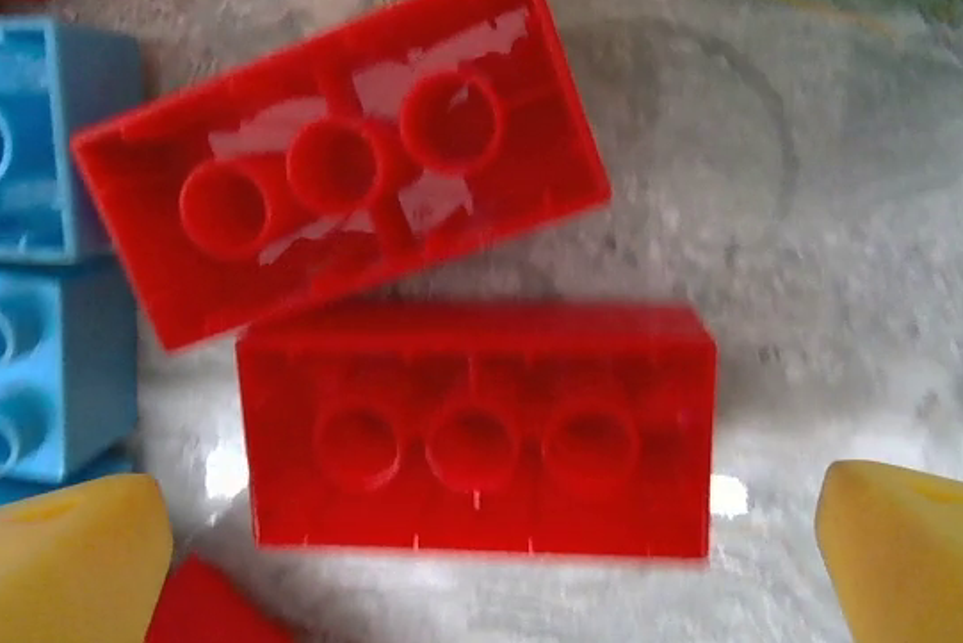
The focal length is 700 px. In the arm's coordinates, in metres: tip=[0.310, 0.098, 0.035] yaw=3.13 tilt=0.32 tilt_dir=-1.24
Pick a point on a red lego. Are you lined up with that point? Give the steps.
Red lego: at (527, 428)
Where the gripper would land: (495, 490)
Offset right in the image ≈ 0.005 m
Offset up in the image ≈ 0.009 m
Image right, in the arm's axes = (cos(yaw), sin(yaw)) = (cos(3.13), sin(3.13)) = (-1.000, 0.012)
Image up, in the arm's axes = (-sin(yaw), cos(yaw)) = (-0.012, -1.000)
Move = offset right × image right + offset up × image up = 0.005 × (-1.000, 0.012) + 0.009 × (-0.012, -1.000) = (-0.005, -0.009) m
Target = tip + move = (0.310, 0.098) + (-0.005, -0.009) = (0.305, 0.089) m
Length of the move = √((-0.005)² + (-0.009)²) = 0.010 m
Lined up (within 0.02 m)? 0.010 < 0.02, so yes
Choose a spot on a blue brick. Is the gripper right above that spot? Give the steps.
Blue brick: at (6, 86)
Where the gripper would land: (495, 490)
Offset right in the image ≈ -0.071 m
Offset up in the image ≈ 0.057 m
Image right, in the arm's axes = (cos(yaw), sin(yaw)) = (cos(3.13), sin(3.13)) = (-1.000, 0.012)
Image up, in the arm's axes = (-sin(yaw), cos(yaw)) = (-0.012, -1.000)
Move = offset right × image right + offset up × image up = -0.071 × (-1.000, 0.012) + 0.057 × (-0.012, -1.000) = (0.070, -0.058) m
Target = tip + move = (0.310, 0.098) + (0.070, -0.058) = (0.380, 0.040) m
Length of the move = √(0.070² + (-0.058)²) = 0.091 m
Lined up (within 0.02 m)? 0.091 ≥ 0.02, so no
